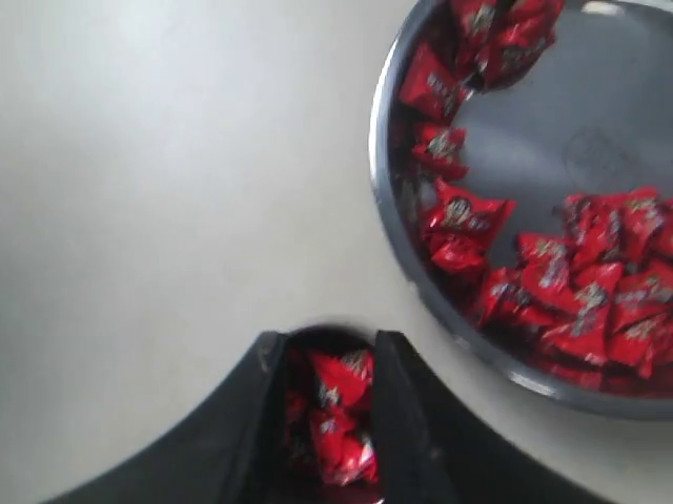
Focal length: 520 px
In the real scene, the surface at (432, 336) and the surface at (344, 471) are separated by 3.5 in, point to point.
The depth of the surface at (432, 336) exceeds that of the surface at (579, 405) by 1.9 in.
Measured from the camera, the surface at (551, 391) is 8.3 in away.
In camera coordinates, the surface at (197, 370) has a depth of 10.4 in.
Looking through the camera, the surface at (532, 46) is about 10.3 in away.
